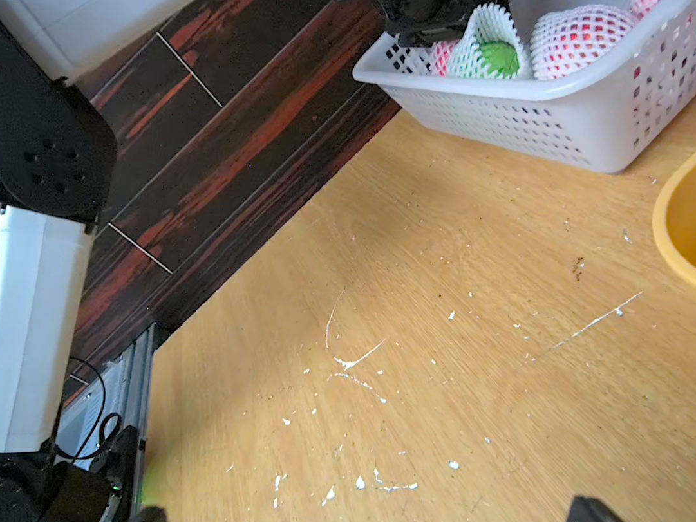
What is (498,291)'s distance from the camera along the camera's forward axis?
316 mm

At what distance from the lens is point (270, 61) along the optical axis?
25.11 inches

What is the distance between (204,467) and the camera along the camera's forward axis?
407mm

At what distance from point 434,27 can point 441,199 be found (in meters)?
0.151

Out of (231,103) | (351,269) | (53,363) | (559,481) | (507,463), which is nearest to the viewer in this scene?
(559,481)

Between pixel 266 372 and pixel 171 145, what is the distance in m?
0.368

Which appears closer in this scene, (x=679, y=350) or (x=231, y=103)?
(x=679, y=350)

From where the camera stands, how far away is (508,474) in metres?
0.233

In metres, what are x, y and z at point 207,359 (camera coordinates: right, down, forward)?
(-0.174, 0.115, 0.538)

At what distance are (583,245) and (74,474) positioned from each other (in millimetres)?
489

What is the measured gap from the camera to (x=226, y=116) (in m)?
0.645

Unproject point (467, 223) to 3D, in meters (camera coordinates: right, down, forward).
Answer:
(0.107, -0.031, 0.385)

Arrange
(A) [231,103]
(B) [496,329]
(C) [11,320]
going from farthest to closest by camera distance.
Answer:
(A) [231,103]
(C) [11,320]
(B) [496,329]

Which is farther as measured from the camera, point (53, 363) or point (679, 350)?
point (53, 363)

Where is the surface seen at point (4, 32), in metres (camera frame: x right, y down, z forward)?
(-0.205, -0.127, 0.269)

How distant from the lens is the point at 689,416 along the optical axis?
0.198 meters

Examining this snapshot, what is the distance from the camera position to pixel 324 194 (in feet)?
2.043

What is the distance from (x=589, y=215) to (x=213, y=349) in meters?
0.438

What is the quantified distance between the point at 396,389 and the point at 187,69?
51.0 cm

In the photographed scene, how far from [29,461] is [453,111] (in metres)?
0.480

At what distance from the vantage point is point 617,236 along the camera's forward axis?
11.16 inches

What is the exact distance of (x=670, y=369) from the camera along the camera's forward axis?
21.5 cm

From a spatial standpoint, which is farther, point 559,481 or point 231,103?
point 231,103
